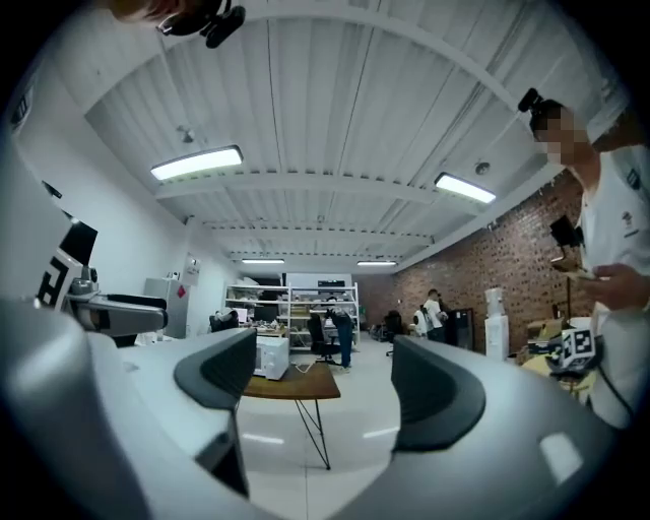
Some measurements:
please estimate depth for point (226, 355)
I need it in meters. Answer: 0.050m from the camera.
